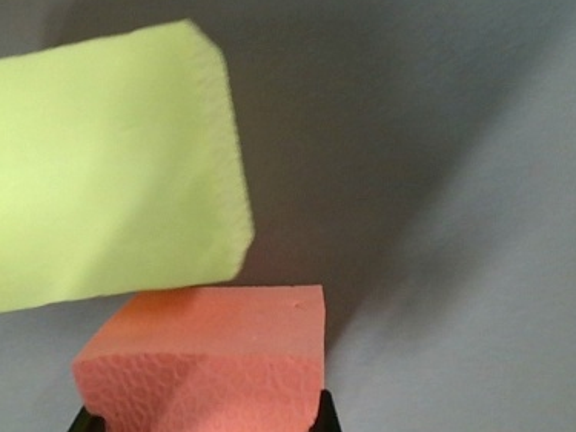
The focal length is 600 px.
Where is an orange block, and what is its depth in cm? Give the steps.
Pixel: (203, 378)
Edges: (108, 428), (307, 428)
Size in the image = 307 - 108 = 199 px
Actual size: about 4.7 cm
Distance = focal length * actual size / size in the image = 600 * 4.7 / 199 = 14.2 cm
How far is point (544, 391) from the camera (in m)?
0.19
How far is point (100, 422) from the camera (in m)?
0.14
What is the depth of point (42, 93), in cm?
13.4
